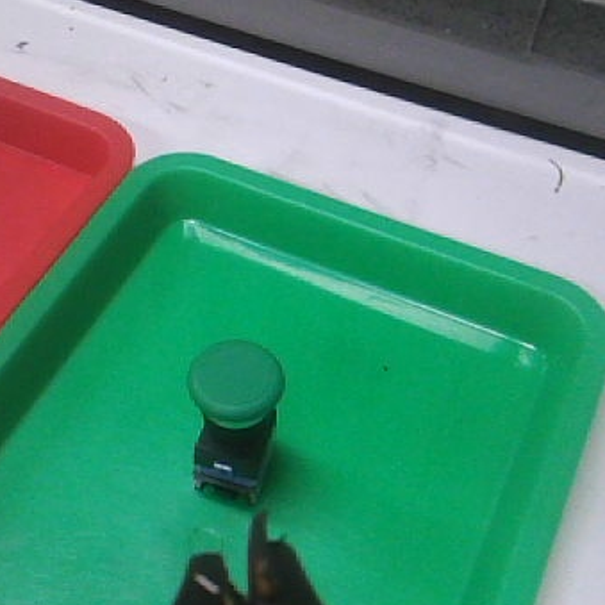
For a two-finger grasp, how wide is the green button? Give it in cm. 3.6
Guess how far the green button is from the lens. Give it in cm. 34.0
